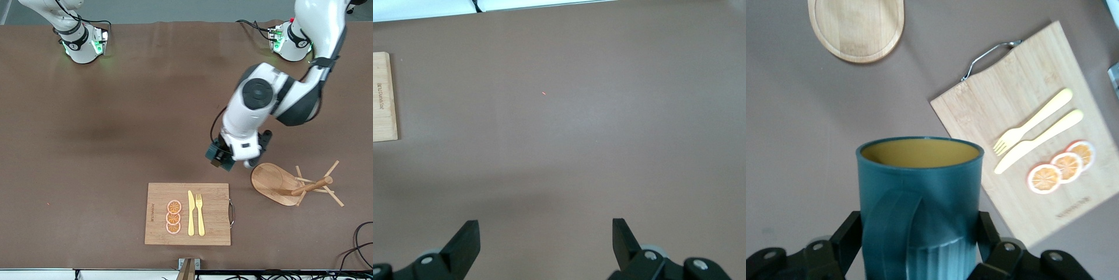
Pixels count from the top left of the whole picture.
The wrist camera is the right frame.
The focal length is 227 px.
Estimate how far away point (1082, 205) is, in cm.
41.7
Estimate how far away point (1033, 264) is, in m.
0.10
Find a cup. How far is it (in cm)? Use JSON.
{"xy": [919, 204], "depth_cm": 10.6}
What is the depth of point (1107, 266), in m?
0.47
